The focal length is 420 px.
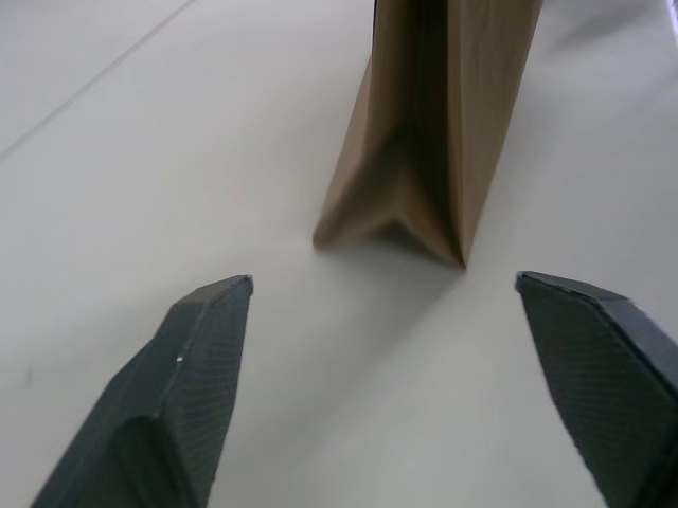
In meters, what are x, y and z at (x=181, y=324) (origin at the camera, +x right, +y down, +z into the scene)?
(-0.027, 0.011, 0.070)

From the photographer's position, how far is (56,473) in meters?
0.055

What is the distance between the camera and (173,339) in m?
0.067

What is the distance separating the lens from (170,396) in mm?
59

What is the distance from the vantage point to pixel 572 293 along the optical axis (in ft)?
0.261

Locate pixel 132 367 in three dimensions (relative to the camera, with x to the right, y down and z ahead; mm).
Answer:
(-32, 17, 64)

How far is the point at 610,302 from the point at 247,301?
7.4 centimetres

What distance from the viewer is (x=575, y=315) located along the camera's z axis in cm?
7.7

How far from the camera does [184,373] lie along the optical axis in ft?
0.205

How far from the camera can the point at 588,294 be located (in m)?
0.077

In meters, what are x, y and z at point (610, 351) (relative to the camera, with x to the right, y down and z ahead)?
(0.043, 0.016, 0.067)

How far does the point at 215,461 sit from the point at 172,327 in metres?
0.025

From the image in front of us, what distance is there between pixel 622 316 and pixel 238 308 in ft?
0.240

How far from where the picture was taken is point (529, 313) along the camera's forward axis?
98 millimetres

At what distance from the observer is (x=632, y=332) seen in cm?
6.6

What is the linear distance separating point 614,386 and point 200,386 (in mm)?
67
